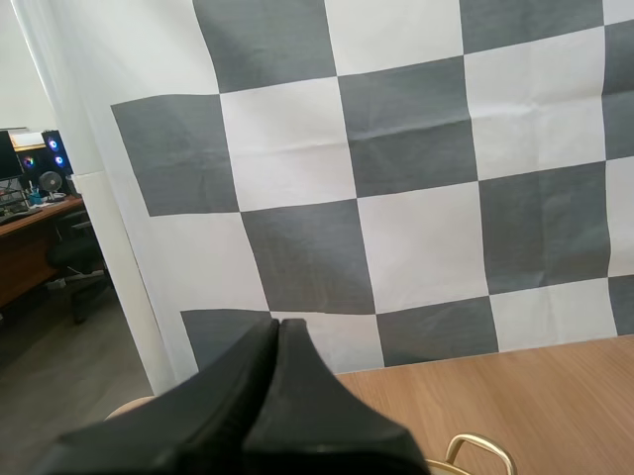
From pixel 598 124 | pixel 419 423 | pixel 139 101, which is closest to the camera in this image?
pixel 419 423

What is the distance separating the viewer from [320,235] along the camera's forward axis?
521mm

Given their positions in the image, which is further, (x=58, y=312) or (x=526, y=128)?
(x=58, y=312)

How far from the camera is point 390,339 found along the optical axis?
53.0 cm

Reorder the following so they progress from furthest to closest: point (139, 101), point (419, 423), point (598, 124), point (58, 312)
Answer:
point (58, 312) > point (139, 101) > point (598, 124) > point (419, 423)

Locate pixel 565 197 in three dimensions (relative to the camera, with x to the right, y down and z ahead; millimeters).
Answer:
(309, -51, 490)

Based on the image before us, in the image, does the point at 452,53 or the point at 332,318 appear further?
the point at 332,318

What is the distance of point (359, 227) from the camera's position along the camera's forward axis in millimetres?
518

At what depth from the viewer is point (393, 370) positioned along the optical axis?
0.520m

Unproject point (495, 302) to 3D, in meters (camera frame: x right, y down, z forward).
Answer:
(0.232, 0.089, 0.520)

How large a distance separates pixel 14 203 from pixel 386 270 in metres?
3.238

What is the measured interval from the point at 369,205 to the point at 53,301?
3.238 metres

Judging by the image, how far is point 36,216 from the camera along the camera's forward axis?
2.371m

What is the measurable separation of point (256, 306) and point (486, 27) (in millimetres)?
472

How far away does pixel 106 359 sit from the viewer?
1995 millimetres

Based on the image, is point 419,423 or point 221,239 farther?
point 221,239

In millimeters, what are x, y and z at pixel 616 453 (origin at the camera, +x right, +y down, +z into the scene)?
(273, 203, 357)

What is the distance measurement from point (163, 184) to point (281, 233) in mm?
179

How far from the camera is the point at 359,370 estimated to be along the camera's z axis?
1.779 ft

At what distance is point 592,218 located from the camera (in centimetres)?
49.0

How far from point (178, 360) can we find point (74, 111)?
40.1 cm

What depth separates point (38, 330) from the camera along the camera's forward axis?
248.4 cm
